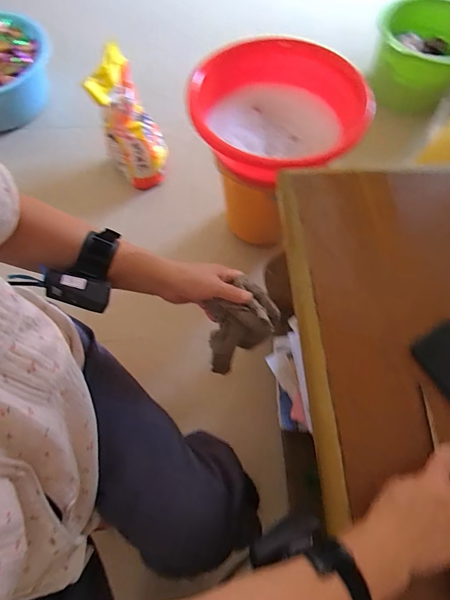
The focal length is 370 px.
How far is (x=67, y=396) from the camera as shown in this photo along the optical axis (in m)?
0.337

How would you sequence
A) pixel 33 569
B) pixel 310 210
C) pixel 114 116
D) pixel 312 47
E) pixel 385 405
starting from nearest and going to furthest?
pixel 33 569, pixel 385 405, pixel 310 210, pixel 312 47, pixel 114 116

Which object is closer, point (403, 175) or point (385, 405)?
point (385, 405)

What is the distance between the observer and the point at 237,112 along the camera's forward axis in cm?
85.5

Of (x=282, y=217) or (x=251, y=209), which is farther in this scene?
(x=251, y=209)

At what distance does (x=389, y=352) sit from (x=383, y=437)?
0.363 ft

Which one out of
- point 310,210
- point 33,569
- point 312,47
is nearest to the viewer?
point 33,569

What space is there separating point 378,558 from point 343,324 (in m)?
0.282

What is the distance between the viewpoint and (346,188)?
575mm

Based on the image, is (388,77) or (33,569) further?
(388,77)

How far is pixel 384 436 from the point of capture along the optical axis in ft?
1.549

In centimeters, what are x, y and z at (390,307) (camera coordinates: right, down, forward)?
(23.3, 1.1, 51.8)

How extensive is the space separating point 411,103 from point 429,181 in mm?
933

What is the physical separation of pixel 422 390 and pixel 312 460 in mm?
375

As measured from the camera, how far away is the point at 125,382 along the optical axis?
1.652 feet

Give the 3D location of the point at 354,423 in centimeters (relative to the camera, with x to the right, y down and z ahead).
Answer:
(17.6, 16.8, 49.8)

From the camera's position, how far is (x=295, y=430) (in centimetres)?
78.3

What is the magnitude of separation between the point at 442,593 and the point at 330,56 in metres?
0.936

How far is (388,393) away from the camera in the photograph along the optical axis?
1.595 ft

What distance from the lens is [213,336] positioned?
52.6 centimetres

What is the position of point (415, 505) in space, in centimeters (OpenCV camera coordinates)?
(18.1, 19.5, 35.0)

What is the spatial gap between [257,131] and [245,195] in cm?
22.7

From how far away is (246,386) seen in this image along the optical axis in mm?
1033
